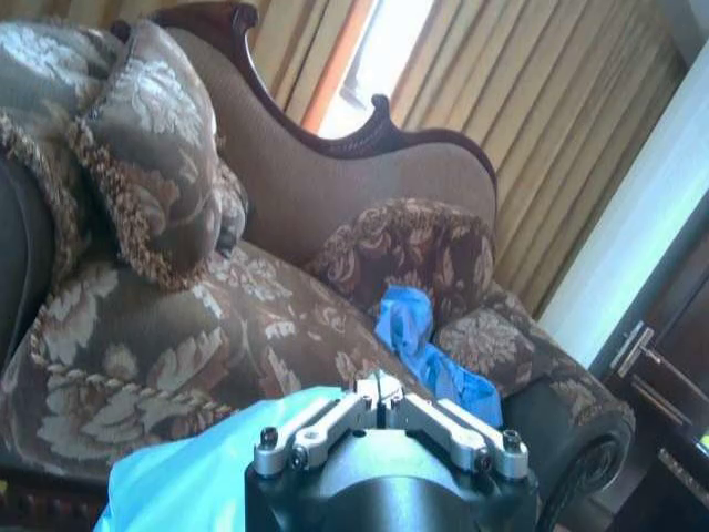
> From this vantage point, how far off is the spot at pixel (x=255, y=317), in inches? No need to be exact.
31
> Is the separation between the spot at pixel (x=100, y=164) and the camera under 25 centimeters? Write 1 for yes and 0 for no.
0
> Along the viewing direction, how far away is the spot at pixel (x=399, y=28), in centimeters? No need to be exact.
201
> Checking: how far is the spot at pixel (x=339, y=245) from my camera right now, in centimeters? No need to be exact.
134
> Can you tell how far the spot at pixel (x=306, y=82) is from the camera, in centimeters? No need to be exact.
191
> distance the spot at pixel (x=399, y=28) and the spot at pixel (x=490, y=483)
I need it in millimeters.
2176
